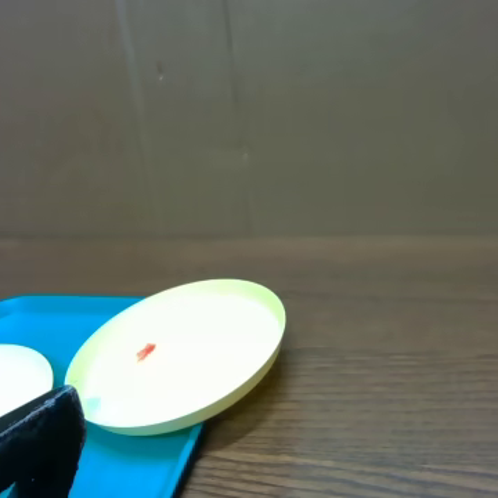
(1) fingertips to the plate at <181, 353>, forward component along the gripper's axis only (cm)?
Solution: 24.9 centimeters more.
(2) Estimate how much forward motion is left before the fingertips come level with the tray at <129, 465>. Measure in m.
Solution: Around 0.141 meters forward.
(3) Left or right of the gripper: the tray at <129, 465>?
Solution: Going by the photo, left.
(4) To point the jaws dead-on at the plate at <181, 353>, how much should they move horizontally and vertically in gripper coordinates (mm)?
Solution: Aligning the claw with the plate at <181, 353> in the gripper's frame takes 103 millimeters to the left and 179 millimeters down.
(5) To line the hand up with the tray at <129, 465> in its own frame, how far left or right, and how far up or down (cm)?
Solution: To center the tray at <129, 465> on the tool axis, the gripper moves 11.4 centimeters to the left and 18.9 centimeters down.
